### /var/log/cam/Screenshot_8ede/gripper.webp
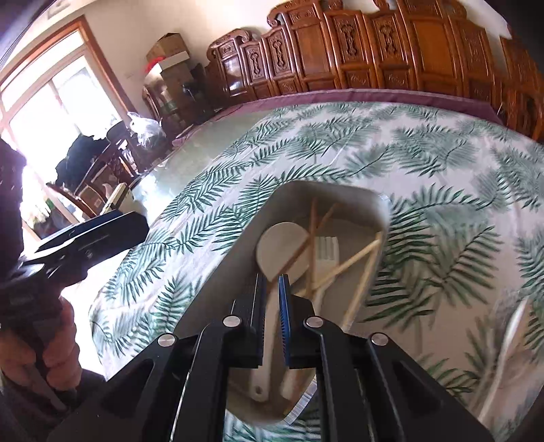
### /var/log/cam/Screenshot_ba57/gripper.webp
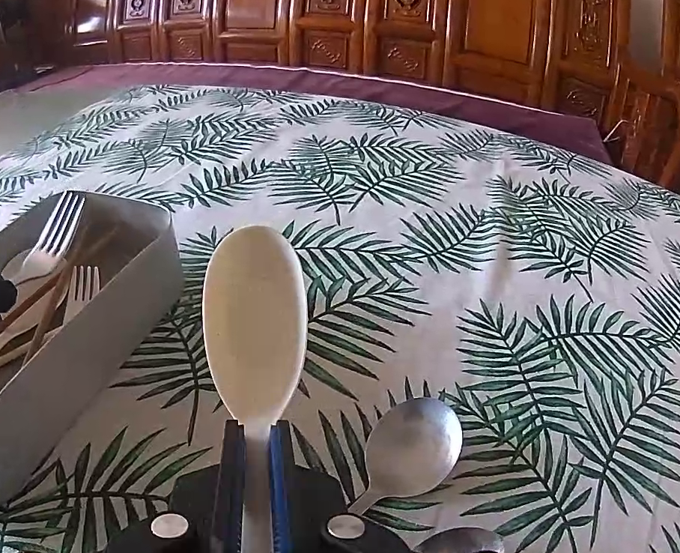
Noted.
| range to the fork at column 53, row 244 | 26.6 cm |
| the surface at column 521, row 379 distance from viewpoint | 24.7 cm |
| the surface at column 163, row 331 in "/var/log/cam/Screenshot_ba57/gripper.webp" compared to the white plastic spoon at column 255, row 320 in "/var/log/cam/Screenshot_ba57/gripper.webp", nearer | The white plastic spoon at column 255, row 320 in "/var/log/cam/Screenshot_ba57/gripper.webp" |
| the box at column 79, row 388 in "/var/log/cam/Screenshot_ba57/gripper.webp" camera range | 20.0 cm |
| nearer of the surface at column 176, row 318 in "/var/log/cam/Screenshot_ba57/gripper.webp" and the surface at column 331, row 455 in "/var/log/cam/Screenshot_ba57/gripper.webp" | The surface at column 331, row 455 in "/var/log/cam/Screenshot_ba57/gripper.webp" |
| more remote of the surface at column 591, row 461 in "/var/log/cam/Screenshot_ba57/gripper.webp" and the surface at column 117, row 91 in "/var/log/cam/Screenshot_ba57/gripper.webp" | The surface at column 117, row 91 in "/var/log/cam/Screenshot_ba57/gripper.webp" |
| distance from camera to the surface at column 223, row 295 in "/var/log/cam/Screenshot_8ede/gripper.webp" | 18.4 cm |
